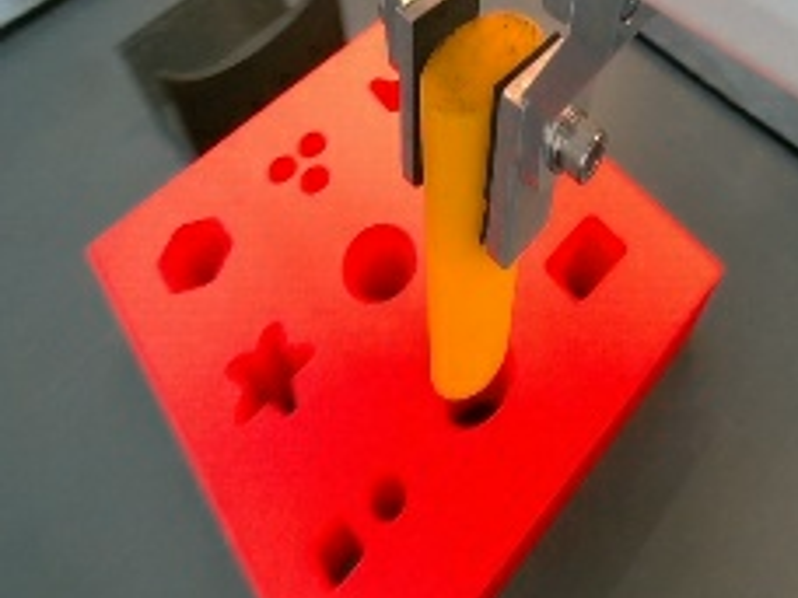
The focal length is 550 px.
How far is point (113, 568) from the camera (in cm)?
26.2
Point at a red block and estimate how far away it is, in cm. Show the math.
Pixel: (267, 295)
Edge pixels: (152, 198), (551, 512)
Size in pixels = √((551 - 152)² + (512 - 198)²) = 508 px
Physical size ≈ 23.4 cm
Distance from the camera = focal length · physical size / size in pixels = 550 · 23.4 / 508 = 25.3 cm
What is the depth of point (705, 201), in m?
0.340
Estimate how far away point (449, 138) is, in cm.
12.5
